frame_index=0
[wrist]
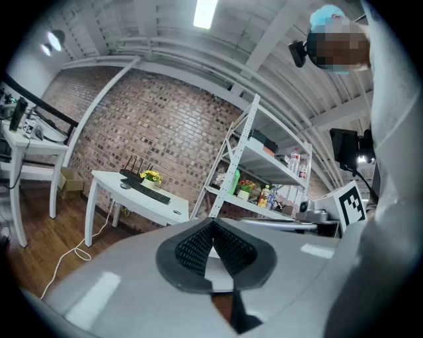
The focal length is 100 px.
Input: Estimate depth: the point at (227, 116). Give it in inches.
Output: 55.2 inches
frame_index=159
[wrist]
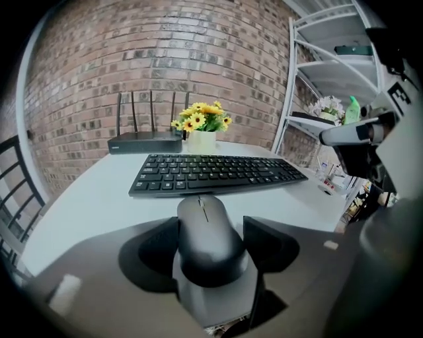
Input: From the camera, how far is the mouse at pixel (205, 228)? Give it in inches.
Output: 3.1 inches
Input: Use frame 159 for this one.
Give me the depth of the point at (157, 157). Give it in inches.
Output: 8.2 inches
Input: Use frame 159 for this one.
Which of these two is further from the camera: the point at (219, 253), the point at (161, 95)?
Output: The point at (161, 95)
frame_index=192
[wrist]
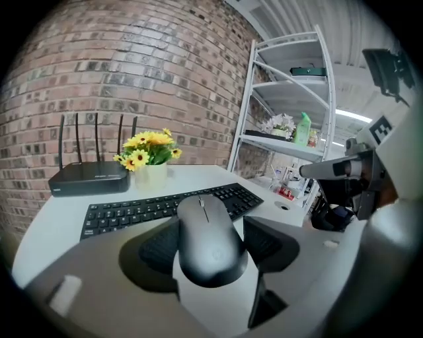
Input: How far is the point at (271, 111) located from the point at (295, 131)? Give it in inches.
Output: 21.7 inches
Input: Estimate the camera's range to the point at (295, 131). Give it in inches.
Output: 21.7 inches
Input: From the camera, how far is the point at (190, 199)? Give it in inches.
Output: 4.4 inches
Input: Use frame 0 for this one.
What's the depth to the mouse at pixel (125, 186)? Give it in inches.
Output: 22.4 inches
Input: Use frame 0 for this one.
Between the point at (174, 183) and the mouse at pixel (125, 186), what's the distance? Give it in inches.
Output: 24.0 inches
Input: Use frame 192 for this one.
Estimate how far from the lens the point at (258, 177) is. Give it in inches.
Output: 48.2 inches
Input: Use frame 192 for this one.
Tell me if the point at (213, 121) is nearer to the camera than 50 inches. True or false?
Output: True
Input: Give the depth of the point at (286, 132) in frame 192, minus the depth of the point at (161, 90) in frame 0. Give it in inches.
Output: -25.4 inches
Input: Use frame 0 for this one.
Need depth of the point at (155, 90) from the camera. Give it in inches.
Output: 46.9 inches
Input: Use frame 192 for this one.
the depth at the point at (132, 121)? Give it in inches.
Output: 13.9 inches
